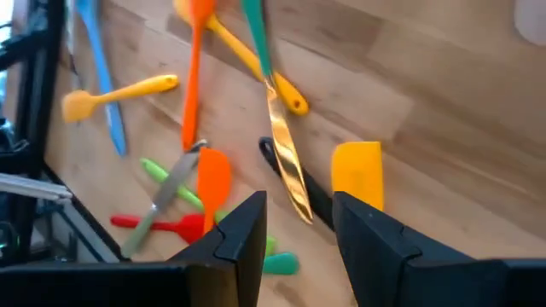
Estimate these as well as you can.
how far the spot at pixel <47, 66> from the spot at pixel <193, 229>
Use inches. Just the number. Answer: 14.6
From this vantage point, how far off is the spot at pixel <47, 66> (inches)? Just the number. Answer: 17.2
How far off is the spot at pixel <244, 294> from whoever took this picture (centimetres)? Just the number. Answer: 6.5
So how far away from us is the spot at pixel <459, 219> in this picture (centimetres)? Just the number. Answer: 19.6
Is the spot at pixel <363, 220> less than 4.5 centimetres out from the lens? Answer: No
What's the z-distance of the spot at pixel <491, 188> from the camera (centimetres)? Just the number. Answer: 18.5
